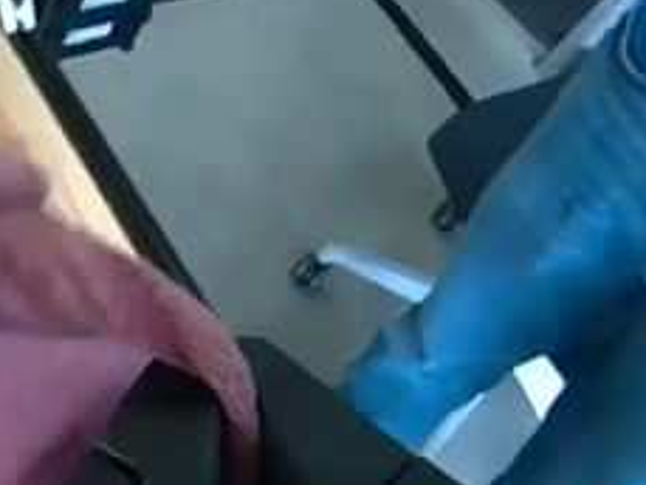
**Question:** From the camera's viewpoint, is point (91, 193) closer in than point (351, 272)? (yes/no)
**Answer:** yes

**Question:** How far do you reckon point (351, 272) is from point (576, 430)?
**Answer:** 0.89 meters

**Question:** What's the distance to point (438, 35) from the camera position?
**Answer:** 2.31 meters

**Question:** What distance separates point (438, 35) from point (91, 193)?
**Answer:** 1.93 meters

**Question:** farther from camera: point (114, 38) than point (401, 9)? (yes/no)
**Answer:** no

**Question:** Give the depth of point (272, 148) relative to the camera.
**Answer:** 1.81 meters

